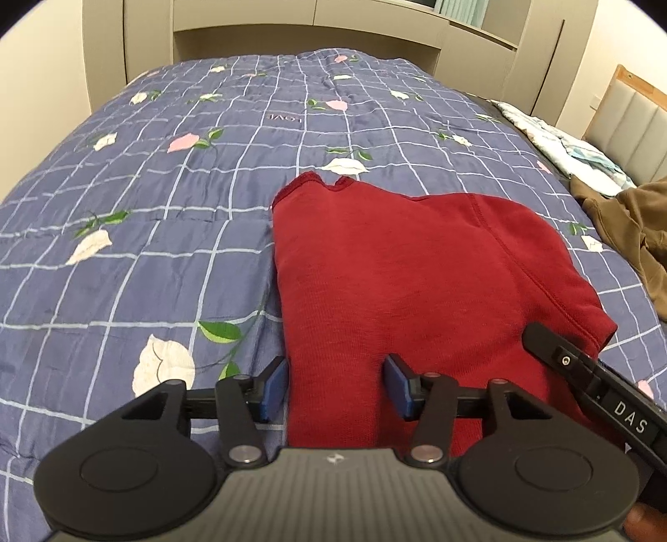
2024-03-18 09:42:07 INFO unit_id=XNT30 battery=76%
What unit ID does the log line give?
The unit ID in the log line is XNT30.
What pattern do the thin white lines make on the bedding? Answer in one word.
Grid
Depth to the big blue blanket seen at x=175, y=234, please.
0.242 meters.
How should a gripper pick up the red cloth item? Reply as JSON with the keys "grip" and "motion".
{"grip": "pinch a fold or edge of the fabric between the jaws", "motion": "lift slowly so the cloth does not slip or snag"}
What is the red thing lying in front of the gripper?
It is a red piece of fabric that looks like a folded garment.
